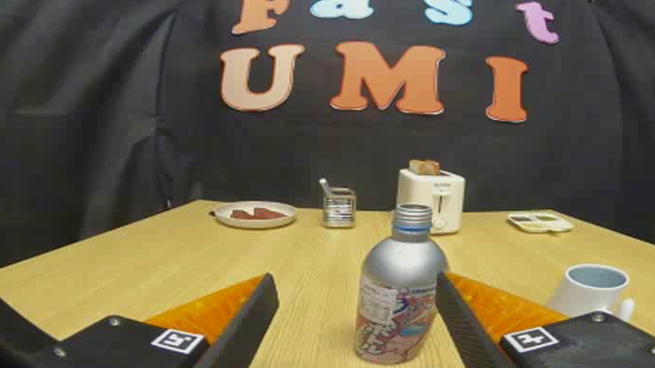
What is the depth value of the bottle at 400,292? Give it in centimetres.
19.2 centimetres
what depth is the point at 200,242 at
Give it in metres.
0.544 metres
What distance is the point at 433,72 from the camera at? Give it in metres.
0.841 metres
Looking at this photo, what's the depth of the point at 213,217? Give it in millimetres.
737 millimetres
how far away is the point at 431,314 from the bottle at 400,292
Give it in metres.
0.044 metres
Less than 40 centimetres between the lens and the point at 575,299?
Yep
